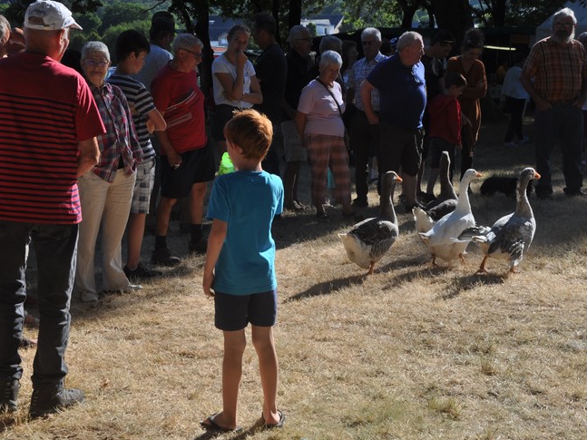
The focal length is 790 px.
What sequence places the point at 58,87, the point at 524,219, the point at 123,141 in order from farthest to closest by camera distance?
the point at 524,219
the point at 123,141
the point at 58,87

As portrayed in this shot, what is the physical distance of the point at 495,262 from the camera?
7.51 metres

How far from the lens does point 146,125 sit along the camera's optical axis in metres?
6.47

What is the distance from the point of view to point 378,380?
485cm

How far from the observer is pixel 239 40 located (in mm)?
8039

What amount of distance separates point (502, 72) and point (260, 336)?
25.1 meters

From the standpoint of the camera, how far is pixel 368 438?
13.4 feet

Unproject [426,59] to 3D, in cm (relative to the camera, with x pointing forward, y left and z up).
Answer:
(1061, -179, 216)

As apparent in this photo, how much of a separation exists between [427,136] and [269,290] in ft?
23.3

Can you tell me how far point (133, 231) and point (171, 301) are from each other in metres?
0.77

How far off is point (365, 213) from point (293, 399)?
540cm

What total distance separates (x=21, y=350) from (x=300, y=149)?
16.8ft

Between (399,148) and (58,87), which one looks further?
(399,148)

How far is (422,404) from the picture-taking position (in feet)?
14.7

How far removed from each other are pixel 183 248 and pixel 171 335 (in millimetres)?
2609

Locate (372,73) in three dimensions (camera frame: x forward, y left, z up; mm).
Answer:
(8995, -899, 1674)

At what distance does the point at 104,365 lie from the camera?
510 cm

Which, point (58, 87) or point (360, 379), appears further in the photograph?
point (360, 379)

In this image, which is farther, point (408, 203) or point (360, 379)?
point (408, 203)

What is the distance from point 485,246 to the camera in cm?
690

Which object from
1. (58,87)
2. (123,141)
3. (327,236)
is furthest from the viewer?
(327,236)

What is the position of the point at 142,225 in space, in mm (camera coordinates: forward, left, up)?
(6889, 1317, -48)

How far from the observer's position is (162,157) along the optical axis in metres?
7.55
